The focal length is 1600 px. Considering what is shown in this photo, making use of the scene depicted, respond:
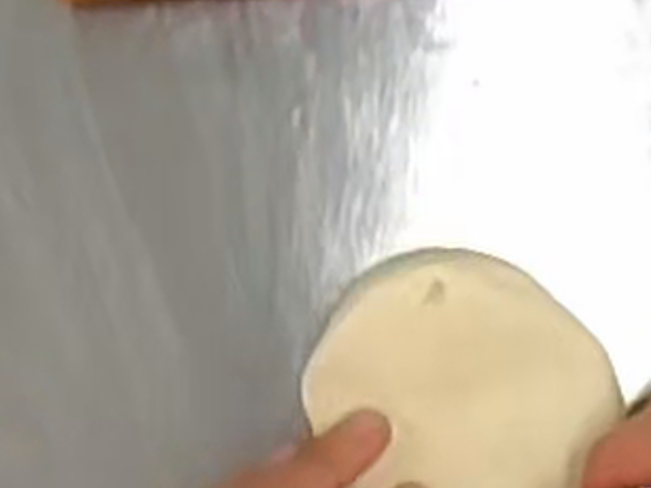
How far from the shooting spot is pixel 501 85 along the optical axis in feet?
1.42

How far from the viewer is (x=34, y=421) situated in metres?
0.43

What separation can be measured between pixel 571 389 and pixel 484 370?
0.02 metres

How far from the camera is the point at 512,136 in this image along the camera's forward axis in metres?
0.43

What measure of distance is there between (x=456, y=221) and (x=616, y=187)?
45 millimetres

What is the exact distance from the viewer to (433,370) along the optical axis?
0.42 metres

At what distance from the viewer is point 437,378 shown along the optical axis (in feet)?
1.38

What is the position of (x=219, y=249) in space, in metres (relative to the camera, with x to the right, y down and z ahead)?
(-0.027, 0.001, 0.430)

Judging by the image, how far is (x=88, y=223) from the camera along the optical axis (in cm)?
43.2

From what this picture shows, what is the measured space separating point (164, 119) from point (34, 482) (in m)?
0.10

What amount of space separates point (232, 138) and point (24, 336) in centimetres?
7.3

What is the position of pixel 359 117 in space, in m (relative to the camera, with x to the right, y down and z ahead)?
(0.009, -0.034, 0.431)

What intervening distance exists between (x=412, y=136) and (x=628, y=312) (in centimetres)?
7.6

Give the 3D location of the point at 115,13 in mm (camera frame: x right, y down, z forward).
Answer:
(-54, -60, 432)

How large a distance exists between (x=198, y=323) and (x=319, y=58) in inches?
3.02

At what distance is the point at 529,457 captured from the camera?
42.2 centimetres

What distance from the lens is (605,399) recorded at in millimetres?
423

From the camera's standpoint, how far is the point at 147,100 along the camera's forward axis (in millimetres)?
433
